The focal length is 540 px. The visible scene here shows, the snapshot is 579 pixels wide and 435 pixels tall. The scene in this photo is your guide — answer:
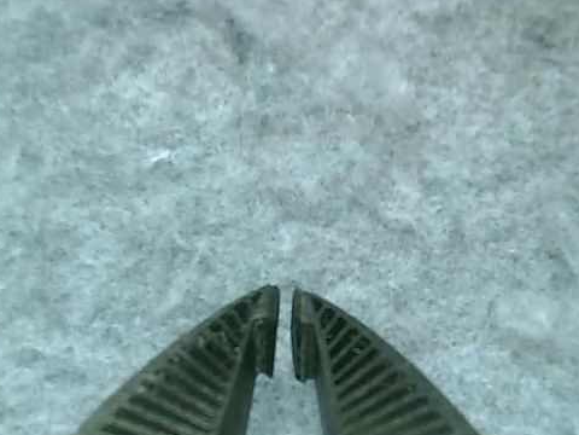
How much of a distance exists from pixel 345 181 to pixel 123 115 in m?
0.062

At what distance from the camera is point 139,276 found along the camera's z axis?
0.463 feet

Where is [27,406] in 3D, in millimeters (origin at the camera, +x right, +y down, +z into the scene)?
(-64, 46, 140)

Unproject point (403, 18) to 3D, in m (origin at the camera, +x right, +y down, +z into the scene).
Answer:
(0.030, -0.053, 0.142)

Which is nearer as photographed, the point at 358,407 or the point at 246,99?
the point at 358,407

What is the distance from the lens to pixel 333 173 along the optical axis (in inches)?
5.48

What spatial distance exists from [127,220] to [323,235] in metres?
0.051

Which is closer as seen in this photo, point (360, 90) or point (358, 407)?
point (358, 407)

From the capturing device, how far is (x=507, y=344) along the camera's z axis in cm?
13.1

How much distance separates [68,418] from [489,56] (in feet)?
0.459

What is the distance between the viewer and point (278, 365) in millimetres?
134

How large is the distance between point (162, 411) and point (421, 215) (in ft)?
0.255

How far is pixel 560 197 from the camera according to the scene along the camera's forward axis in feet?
0.436

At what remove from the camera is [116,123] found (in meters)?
0.147

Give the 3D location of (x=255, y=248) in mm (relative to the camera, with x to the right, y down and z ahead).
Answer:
(-9, 8, 139)

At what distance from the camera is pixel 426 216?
0.136 metres

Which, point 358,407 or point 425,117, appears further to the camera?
point 425,117

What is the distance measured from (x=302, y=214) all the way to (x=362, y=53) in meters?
0.046

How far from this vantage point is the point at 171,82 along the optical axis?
0.147 meters

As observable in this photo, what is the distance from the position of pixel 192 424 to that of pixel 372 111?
0.288ft

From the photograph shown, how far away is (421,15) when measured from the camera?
142 millimetres
